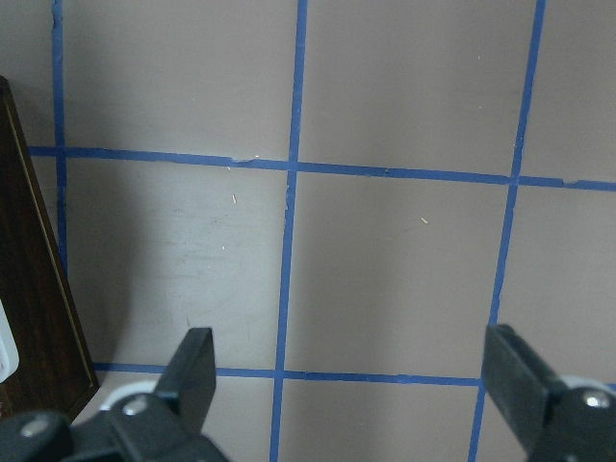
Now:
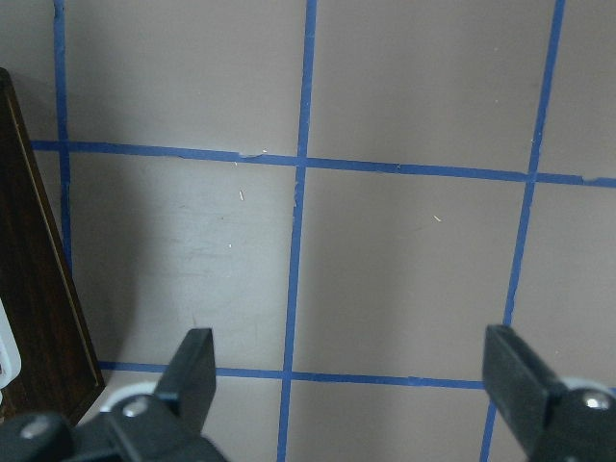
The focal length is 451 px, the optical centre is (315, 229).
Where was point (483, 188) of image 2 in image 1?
[468, 191]
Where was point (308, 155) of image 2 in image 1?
[299, 160]
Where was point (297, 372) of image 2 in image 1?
[289, 371]
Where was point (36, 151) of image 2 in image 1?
[33, 157]
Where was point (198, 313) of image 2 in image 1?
[192, 314]
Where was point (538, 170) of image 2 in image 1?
[520, 174]
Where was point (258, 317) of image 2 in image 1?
[251, 317]
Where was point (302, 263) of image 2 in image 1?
[294, 264]
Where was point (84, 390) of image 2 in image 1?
[79, 390]
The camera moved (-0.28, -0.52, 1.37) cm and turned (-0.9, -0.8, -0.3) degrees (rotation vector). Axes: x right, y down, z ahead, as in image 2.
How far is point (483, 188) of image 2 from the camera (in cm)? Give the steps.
Match in image 1: (468, 191)
Lens distortion: small
Corrected for the turn = (468, 191) rotated by (0.9, 0.8, 0.3) degrees = (475, 184)
Parallax in x = 475 - 483 = -8 px, too small to triangulate
Depth ≈ 46.2 cm
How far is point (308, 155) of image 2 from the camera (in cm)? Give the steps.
Match in image 1: (299, 160)
Lens distortion: small
Corrected for the turn = (299, 160) rotated by (0.9, 0.8, 0.3) degrees = (306, 153)
Parallax in x = 306 - 308 = -2 px, too small to triangulate
Depth ≈ 45.2 cm
